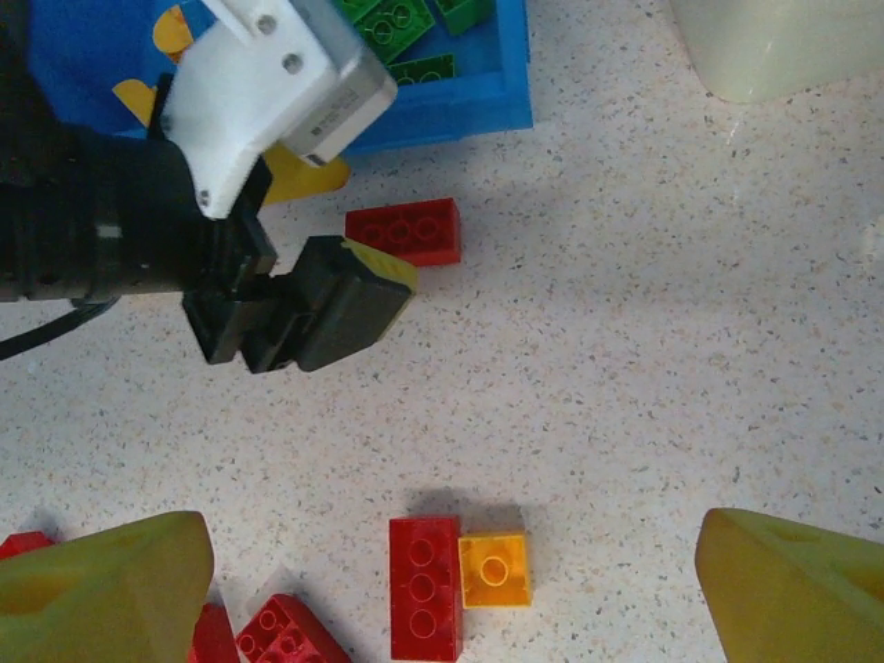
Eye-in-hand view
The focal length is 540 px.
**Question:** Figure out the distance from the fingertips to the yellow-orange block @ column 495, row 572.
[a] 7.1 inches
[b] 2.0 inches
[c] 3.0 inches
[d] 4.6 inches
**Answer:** [a] 7.1 inches

